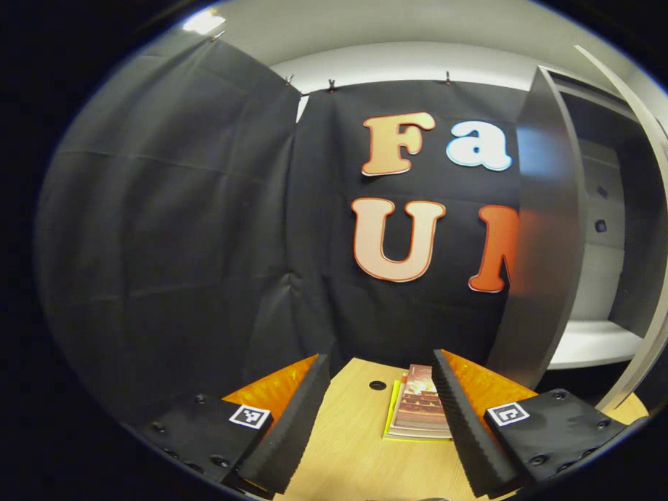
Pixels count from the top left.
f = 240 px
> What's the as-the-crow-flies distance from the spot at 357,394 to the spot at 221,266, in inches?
24.3 in
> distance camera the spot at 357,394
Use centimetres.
57.8 cm
